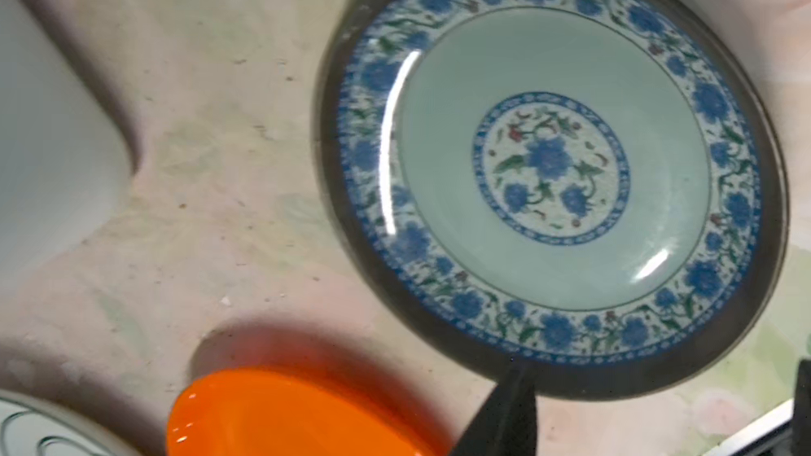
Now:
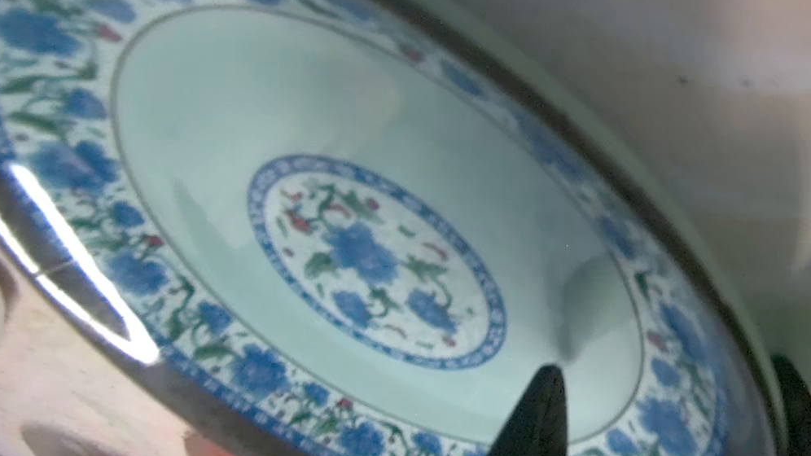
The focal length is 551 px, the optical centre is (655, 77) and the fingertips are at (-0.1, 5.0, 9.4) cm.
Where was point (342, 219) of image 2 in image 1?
[549, 134]
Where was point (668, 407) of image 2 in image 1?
[707, 264]
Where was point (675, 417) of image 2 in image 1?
[711, 270]
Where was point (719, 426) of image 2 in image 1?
[743, 264]
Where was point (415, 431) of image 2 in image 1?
[508, 299]
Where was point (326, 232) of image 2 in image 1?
[531, 141]
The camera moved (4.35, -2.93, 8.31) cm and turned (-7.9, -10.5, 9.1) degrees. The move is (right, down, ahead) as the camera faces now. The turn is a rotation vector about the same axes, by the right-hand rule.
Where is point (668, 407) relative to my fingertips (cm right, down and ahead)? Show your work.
Match in image 1: (707, 264)
Lens distortion: small
With the camera's turn undone = (707, 264) rotated by (7.9, 10.5, -9.1) degrees = (831, 170)
Disparity in y = 170 − 407 = -237 px
Pixels from centre = 170 − 77 = 93 px
Depth = (focal length × move down − pixels from centre × move ahead) ÷ disparity = (551 × (-2.93) − 93 × 8.31) ÷ (-237) = (-1614.43 − 772.83) ÷ (-237) = -2387.26 ÷ (-237) = 10.1 cm
Right of the camera ≈ 0.2 cm
Down from the camera ≈ 5.7 cm
Offset = (right, down, depth) − fingertips = (0.2, 5.7, 10.1) − (-0.1, 5.0, 9.4) = (0.3, 0.7, 0.7) cm
If I closed now, would that point be between the fingertips? yes
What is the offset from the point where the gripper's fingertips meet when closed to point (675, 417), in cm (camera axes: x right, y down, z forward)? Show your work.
Match in image 1: (711, 270)
Lens distortion: small
With the camera's turn undone = (711, 270) rotated by (7.9, 10.5, -9.1) degrees = (836, 175)
Disparity in y = 175 − 417 = -242 px
Pixels from centre = 175 − 77 = 98 px
Depth = (focal length × move down − pixels from centre × move ahead) ÷ disparity = (551 × (-2.93) − 98 × 8.31) ÷ (-242) = (-1614.43 − 814.38) ÷ (-242) = -2428.81 ÷ (-242) = 10.0 cm
Right of the camera ≈ 0.3 cm
Down from the camera ≈ 5.8 cm
Offset = (right, down, depth) − fingertips = (0.3, 5.8, 10.0) − (-0.1, 5.0, 9.4) = (0.4, 0.8, 0.6) cm
If I closed now, would that point be between the fingertips? yes
